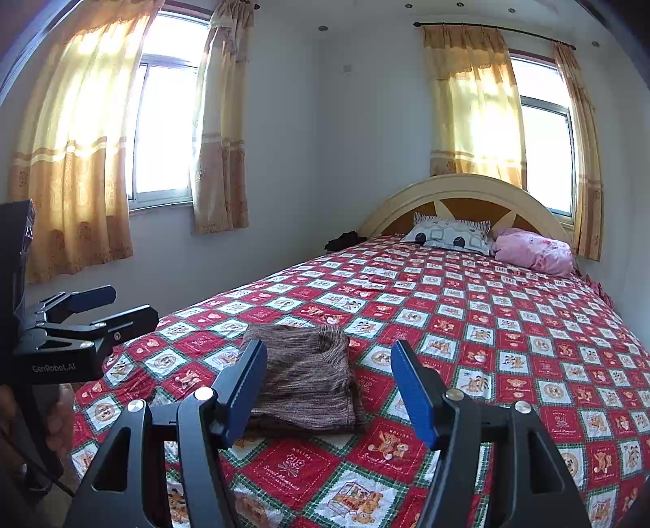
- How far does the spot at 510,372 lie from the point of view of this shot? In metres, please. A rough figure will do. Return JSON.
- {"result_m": 0.38}
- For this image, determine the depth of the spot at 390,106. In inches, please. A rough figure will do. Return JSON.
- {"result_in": 67}
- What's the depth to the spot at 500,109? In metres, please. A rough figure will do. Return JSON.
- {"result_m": 1.21}
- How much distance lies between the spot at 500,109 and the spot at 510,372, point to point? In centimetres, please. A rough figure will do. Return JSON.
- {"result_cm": 194}
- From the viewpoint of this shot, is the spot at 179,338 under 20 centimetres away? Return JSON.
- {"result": false}
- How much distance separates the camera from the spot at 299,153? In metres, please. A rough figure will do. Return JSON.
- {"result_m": 1.95}
